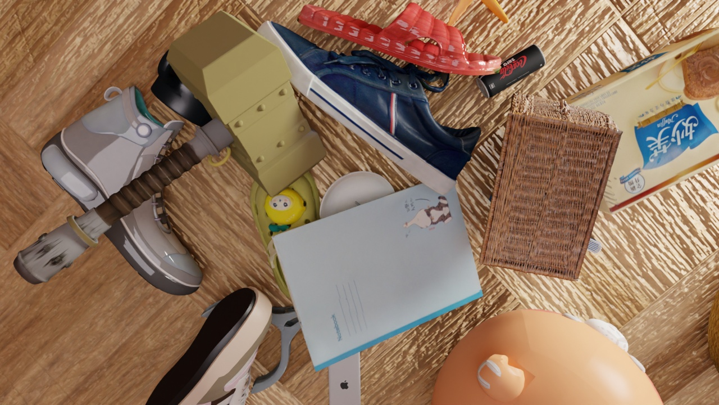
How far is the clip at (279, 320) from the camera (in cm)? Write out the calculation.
Opposite edges: (202, 316), (297, 316)
True span parallel to the image plane ≈ 13.3 cm
Span in pixels = 297 - 202 = 95 px
Focal length ≈ 520 px
Distance = focal length × true span / span in pixels = 520 × 13.3 / 95 = 72.8 cm
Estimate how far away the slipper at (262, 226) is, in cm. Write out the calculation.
Opposite edges: (267, 194), (286, 296)
True span parallel to the image plane ≈ 13.5 cm
Span in pixels = √((286 - 267)² + (296 - 194)²) = 104 px
Distance = focal length × true span / span in pixels = 520 × 13.5 / 104 = 67.5 cm
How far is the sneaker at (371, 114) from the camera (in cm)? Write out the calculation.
Opposite edges: (262, 22), (463, 168)
True span parallel to the image plane ≈ 29.1 cm
Span in pixels = √((463 - 262)² + (168 - 22)²) = 248 px
Distance = focal length × true span / span in pixels = 520 × 29.1 / 248 = 61.0 cm
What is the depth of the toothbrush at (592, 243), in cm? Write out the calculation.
Opposite edges: (490, 195), (601, 250)
True span parallel to the image plane ≈ 16.6 cm
Span in pixels = √((601 - 490)² + (250 - 195)²) = 124 px
Distance = focal length × true span / span in pixels = 520 × 16.6 / 124 = 69.6 cm
